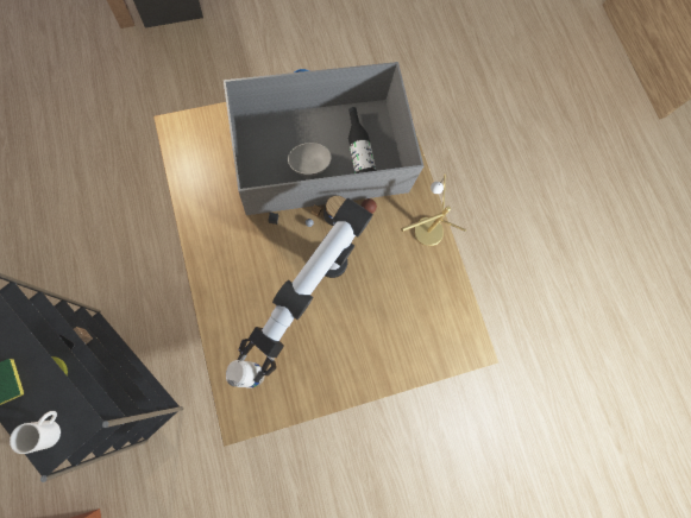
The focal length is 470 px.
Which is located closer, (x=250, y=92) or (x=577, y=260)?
(x=250, y=92)

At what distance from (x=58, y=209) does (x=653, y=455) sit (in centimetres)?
321.6

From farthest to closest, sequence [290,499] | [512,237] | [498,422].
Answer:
1. [512,237]
2. [498,422]
3. [290,499]

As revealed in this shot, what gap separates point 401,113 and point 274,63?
136.7 centimetres

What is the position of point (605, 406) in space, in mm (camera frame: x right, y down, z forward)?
(1303, 740, 2397)

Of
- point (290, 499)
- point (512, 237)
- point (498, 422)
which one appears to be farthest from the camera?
point (512, 237)

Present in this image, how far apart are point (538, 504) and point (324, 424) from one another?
1071mm

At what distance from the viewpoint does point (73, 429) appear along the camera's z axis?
1.327 meters

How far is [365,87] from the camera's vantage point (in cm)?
173.4

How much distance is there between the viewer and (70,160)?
8.075 feet

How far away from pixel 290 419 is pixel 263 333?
1.166 feet

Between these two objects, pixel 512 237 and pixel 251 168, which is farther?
pixel 512 237

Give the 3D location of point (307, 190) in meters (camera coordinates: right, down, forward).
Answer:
(-0.126, -0.226, 1.557)

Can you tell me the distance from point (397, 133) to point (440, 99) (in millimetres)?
1176

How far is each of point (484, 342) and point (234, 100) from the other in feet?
3.987

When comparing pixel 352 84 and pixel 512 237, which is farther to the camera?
pixel 512 237

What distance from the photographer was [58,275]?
230.8 cm

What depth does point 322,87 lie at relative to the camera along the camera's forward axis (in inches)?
66.32

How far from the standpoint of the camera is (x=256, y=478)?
2.162 m

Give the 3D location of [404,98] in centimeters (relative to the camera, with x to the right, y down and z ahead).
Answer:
(20.2, -54.7, 160.4)

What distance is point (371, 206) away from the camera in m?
1.666

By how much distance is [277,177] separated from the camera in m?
1.716

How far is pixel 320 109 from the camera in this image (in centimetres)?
180.3
